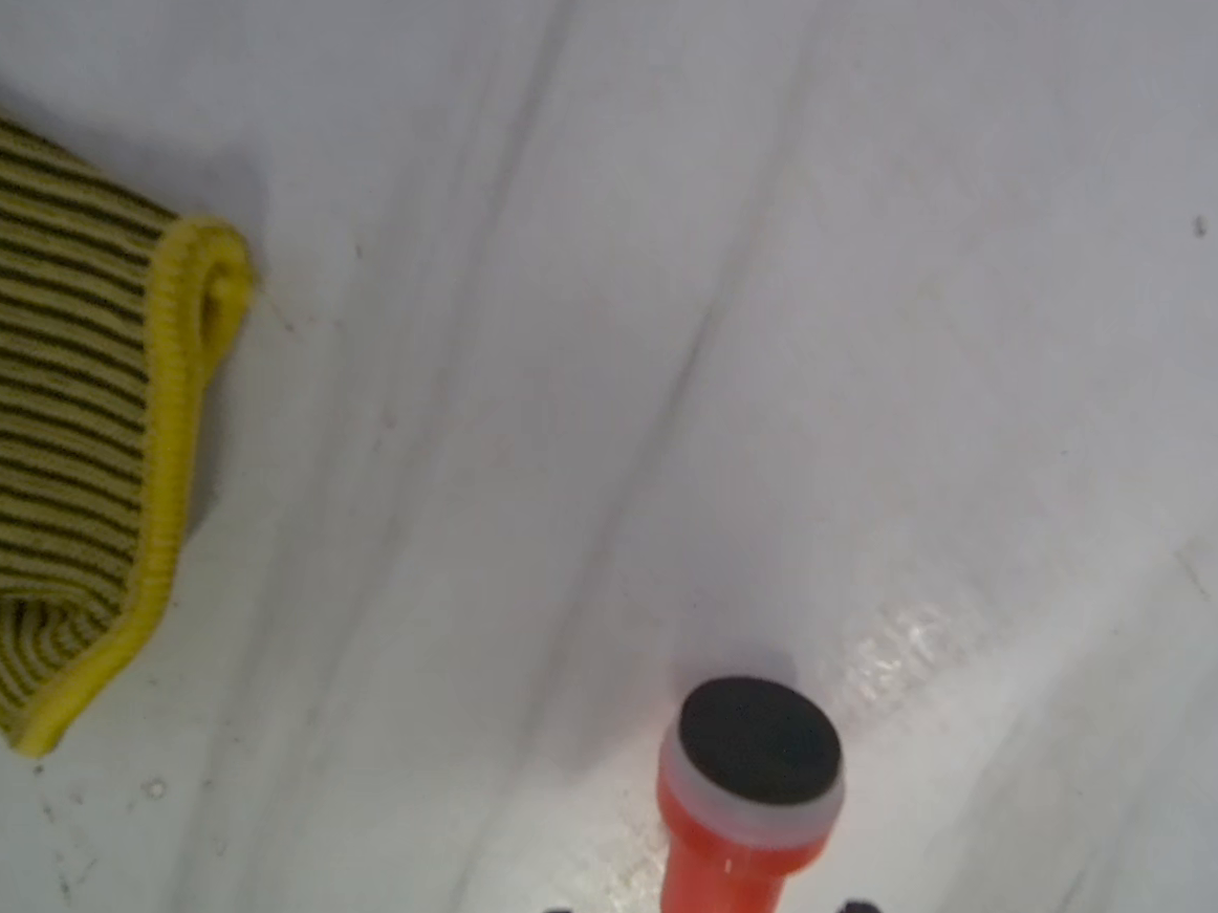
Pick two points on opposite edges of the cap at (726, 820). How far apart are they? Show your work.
Physical span ~ 2.3 cm
Opposite edges: (664, 820), (834, 820)
Span in the image = 834 - 664 = 170 px
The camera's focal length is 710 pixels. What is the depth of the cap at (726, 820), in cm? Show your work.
Depth = focal length * physical span / span in the image = 710 * 2.3 / 170 = 9.6 cm
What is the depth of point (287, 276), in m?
0.097
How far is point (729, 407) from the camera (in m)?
0.104
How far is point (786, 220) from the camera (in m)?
0.099
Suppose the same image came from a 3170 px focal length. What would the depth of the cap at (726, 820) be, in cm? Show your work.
Depth = focal length * physical span / span in the image = 3170 * 2.3 / 170 = 42.9 cm
